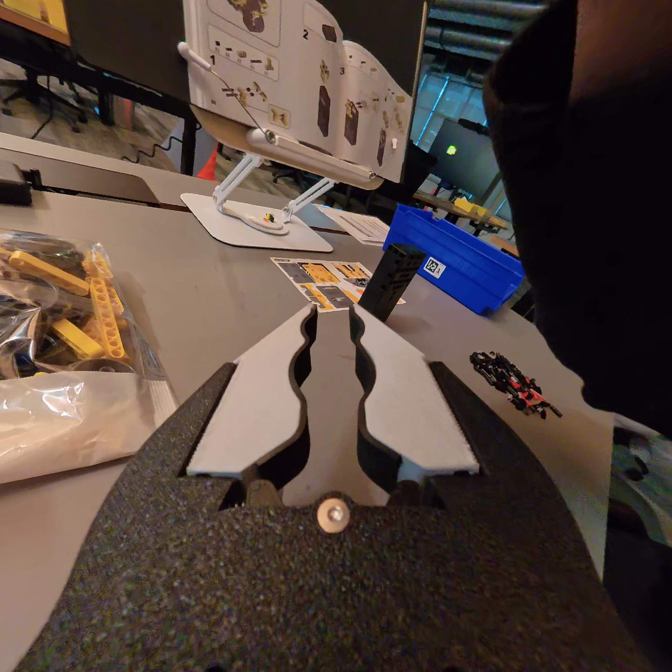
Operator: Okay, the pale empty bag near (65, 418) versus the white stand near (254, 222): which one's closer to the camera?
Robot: pale empty bag
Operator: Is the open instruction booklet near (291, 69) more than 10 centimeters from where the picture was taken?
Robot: Yes
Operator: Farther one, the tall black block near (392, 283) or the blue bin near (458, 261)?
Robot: blue bin
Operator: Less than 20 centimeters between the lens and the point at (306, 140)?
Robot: No
